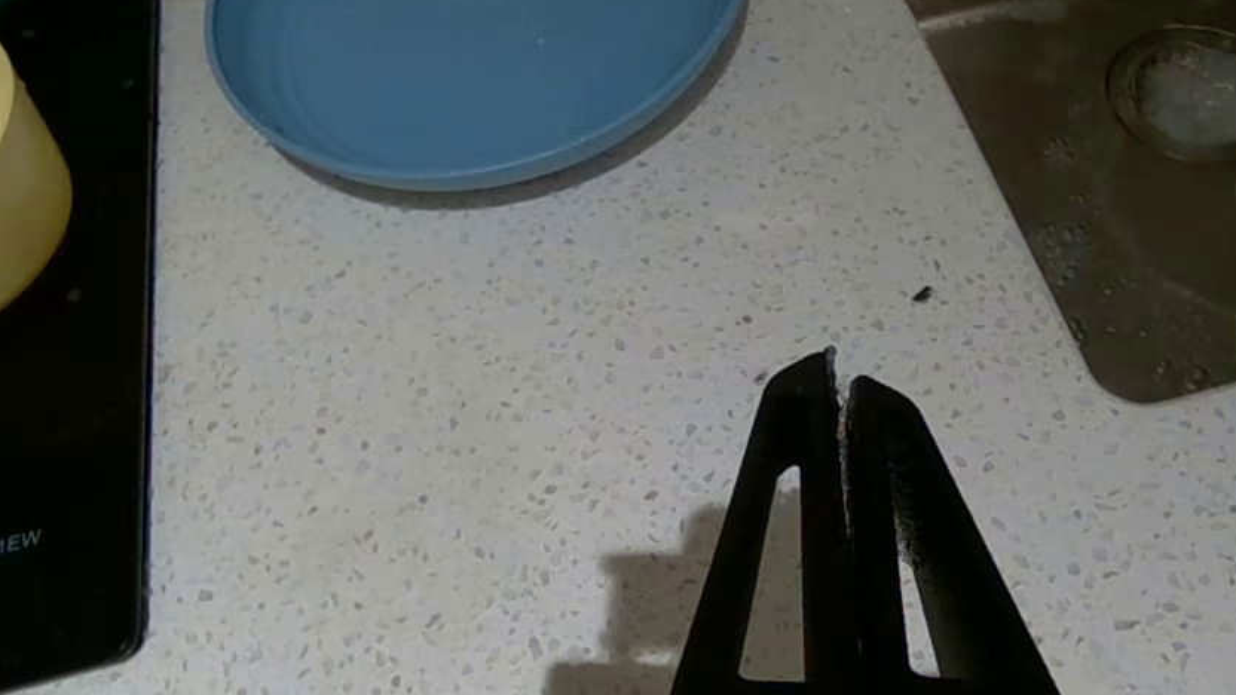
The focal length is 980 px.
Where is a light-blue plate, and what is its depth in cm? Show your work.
Location: (474, 20)
Endpoints: (205, 41), (728, 41)
Size in the image = 728 − 205 = 523 px
Real size ≈ 18.7 cm
Depth = focal length × real size ÷ size in the image = 980 × 18.7 ÷ 523 = 35.0 cm
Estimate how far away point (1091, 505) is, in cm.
27.7
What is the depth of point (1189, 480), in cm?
27.8
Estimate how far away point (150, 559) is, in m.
0.29
